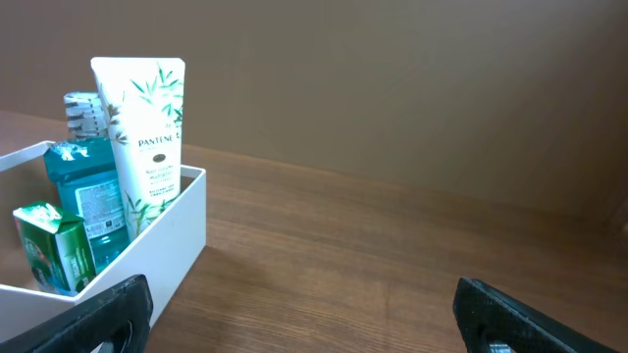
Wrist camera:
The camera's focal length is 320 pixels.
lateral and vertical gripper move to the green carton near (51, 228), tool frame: left 7.8 inches and down 2.6 inches
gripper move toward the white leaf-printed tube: left 5.7 inches, up 1.3 inches and forward 7.8 inches
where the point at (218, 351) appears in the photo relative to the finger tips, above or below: below
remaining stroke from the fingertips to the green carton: 5.1 inches
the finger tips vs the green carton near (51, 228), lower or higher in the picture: lower
